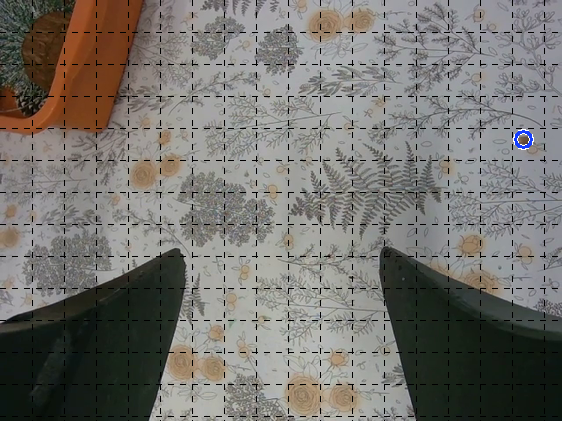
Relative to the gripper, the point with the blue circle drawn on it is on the right.
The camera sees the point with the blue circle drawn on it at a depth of 0.326 m.
